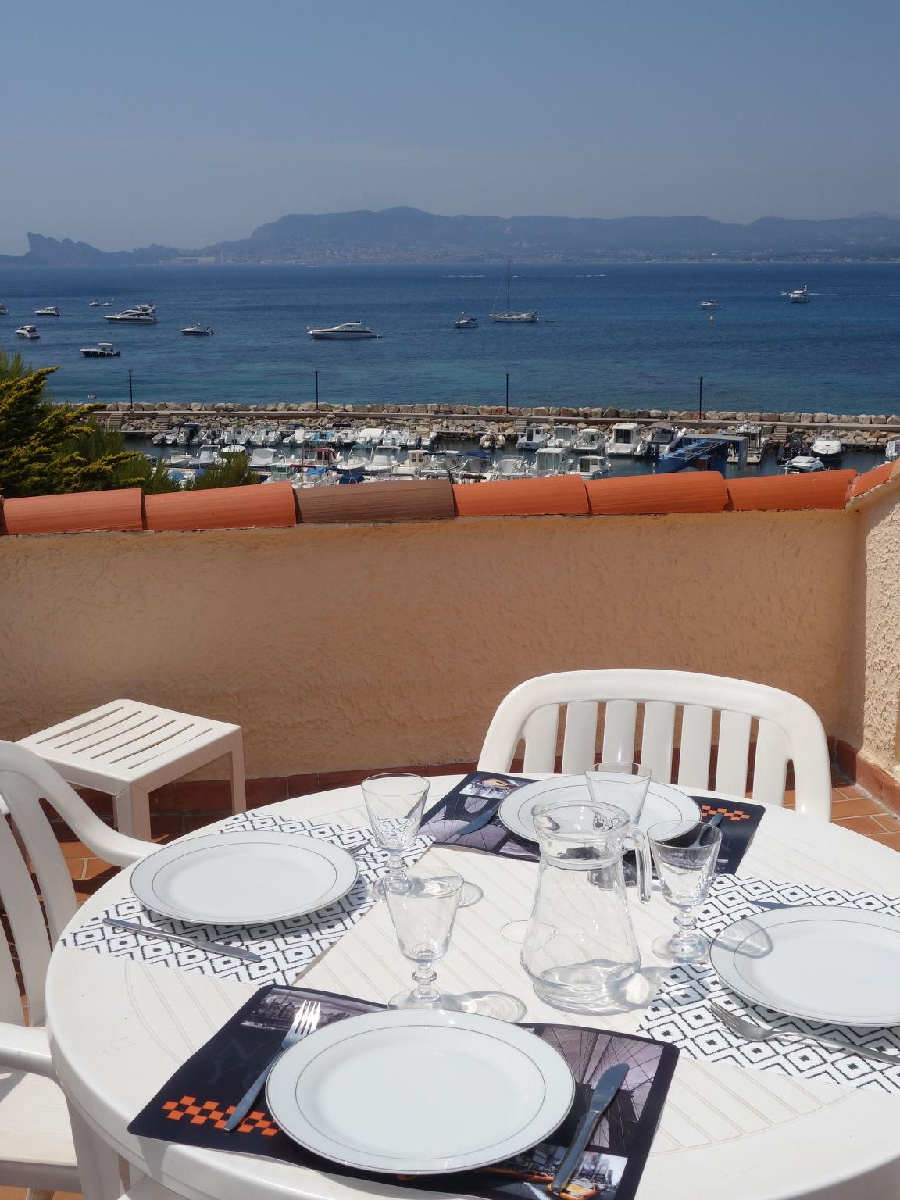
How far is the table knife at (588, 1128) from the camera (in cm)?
95.8
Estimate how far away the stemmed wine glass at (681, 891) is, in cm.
121.5
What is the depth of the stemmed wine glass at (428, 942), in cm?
115.0
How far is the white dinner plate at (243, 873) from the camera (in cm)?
143.9
